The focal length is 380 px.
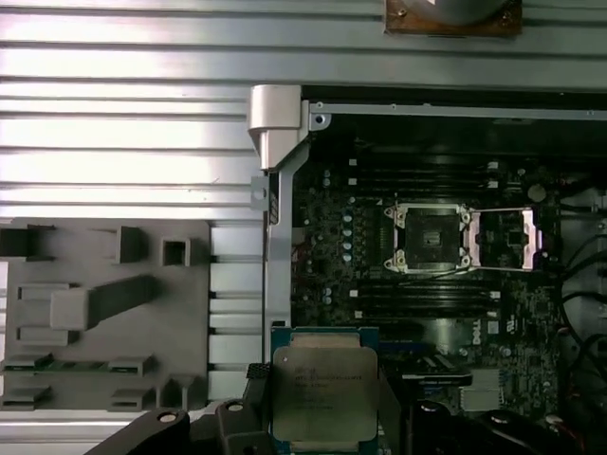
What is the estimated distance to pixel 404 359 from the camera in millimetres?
359

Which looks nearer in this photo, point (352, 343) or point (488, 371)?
point (352, 343)

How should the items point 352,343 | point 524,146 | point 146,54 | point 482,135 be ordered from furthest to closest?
point 146,54 > point 524,146 > point 482,135 > point 352,343

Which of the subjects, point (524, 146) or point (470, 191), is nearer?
point (524, 146)

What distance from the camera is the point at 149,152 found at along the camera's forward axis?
421mm

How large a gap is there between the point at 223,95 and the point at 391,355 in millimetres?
332

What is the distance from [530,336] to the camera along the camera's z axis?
40.1 centimetres

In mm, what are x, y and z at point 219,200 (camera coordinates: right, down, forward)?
(-92, -34, 421)

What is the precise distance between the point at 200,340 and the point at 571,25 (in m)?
0.555

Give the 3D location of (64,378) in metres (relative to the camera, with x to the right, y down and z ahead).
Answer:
(-0.257, 0.160, 0.404)

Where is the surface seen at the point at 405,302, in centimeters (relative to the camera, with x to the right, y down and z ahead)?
(11.0, 7.6, 39.7)

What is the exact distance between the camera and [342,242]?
39.8 cm

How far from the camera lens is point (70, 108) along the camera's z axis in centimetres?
42.1

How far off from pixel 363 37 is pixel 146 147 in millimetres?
277

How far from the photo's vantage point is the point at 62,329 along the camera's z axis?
0.270 metres

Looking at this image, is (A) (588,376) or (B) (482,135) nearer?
(B) (482,135)

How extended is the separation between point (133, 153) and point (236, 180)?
0.121 meters

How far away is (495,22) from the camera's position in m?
0.421

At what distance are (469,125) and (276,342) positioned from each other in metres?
0.225

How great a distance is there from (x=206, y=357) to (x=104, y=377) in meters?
0.112

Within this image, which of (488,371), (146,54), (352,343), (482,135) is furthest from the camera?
(146,54)

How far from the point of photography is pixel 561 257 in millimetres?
403

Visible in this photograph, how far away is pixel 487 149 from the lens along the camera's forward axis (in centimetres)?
38.4
